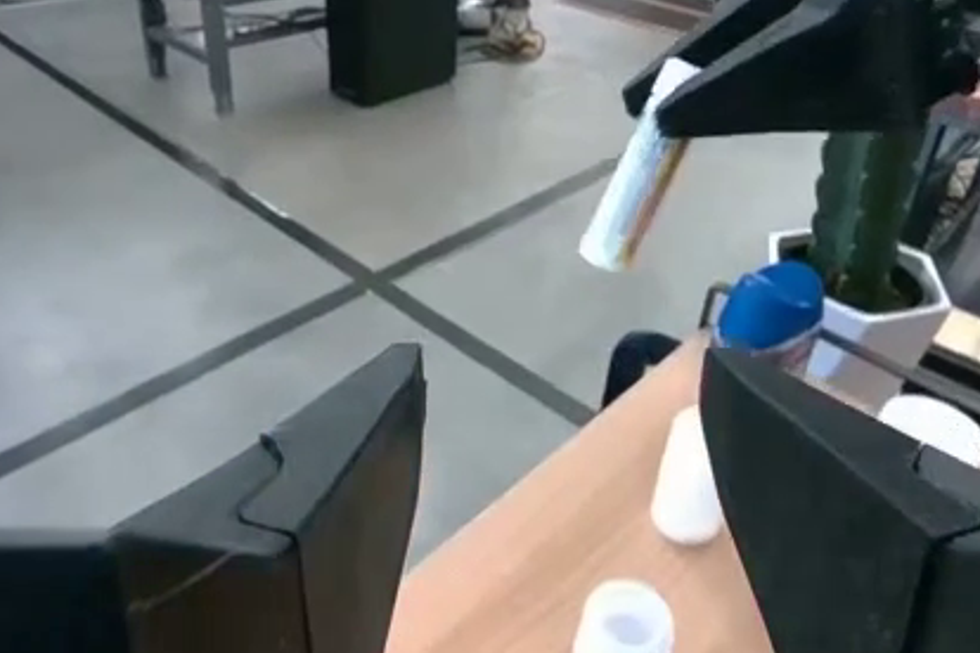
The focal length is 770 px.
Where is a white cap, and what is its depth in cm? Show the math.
Location: (611, 609)
Edge pixels: (581, 624), (671, 624)
Apparent size = 671 - 581 = 90 px
Actual size: about 3.1 cm
Depth = focal length * actual size / apparent size = 770 * 3.1 / 90 = 26.5 cm
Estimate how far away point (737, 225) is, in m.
2.65
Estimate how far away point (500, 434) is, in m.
1.76
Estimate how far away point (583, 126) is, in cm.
328.8
